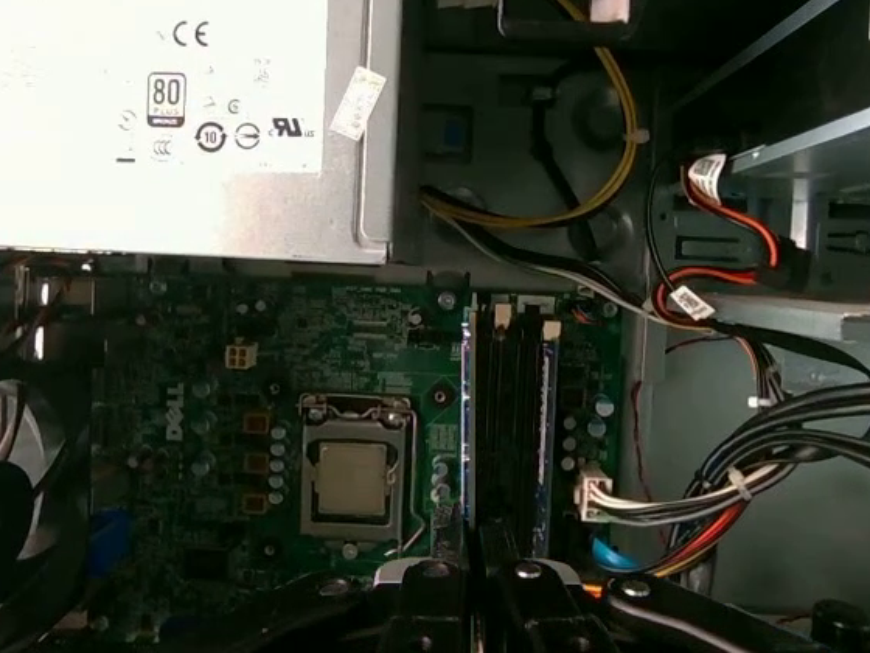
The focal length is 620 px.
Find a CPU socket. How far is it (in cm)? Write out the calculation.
Position in the image: (356, 436)
Edges: (358, 395), (358, 540)
Apparent size = 540 - 395 = 145 px
Physical size: about 6.5 cm
Distance = focal length * physical size / apparent size = 620 * 6.5 / 145 = 27.8 cm
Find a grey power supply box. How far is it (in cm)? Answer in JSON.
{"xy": [145, 66], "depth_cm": 13.5}
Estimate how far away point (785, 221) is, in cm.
27.8
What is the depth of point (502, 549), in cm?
11.8
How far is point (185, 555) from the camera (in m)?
0.282
